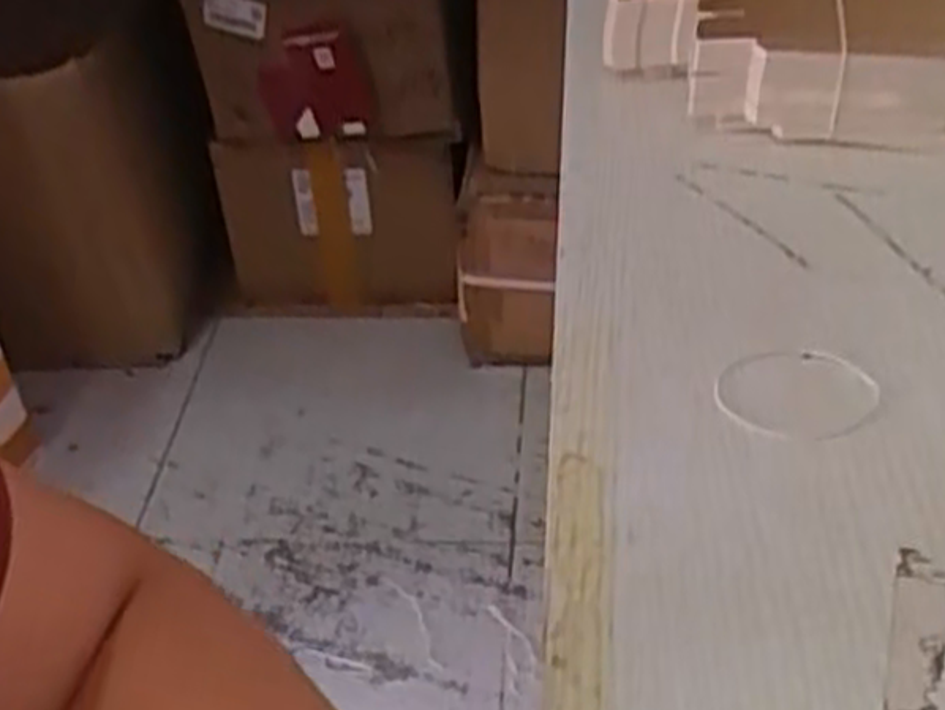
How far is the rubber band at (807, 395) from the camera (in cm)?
45.6
